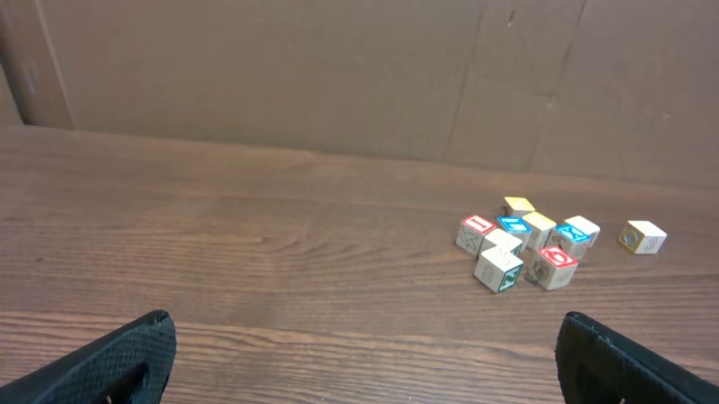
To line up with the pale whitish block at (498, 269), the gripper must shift right.
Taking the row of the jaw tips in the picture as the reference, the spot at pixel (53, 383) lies below it.
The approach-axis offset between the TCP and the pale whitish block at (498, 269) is 214 mm.
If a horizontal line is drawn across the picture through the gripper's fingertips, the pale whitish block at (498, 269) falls above it.
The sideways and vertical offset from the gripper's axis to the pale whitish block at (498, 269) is 131 mm right and 138 mm down.
